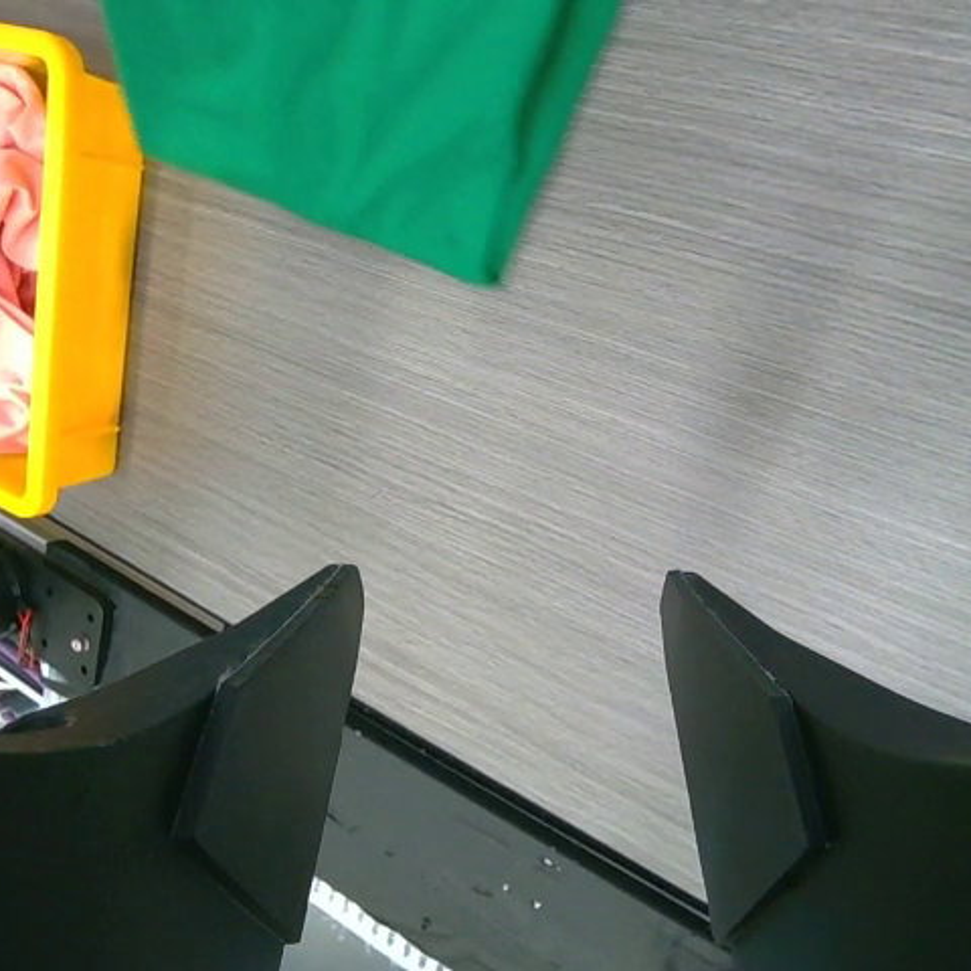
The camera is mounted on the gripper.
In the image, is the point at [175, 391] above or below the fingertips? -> The point at [175, 391] appears above the fingertips in the image.
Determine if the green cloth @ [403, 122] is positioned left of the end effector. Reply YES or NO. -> YES
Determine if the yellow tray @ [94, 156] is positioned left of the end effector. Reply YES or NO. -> YES
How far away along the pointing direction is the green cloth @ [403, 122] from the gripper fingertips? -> The green cloth @ [403, 122] is 273 millimetres ahead.
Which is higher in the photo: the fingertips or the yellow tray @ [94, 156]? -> The yellow tray @ [94, 156] is higher in the photo.
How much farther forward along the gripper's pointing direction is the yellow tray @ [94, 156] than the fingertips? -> 299 millimetres in the pointing direction.
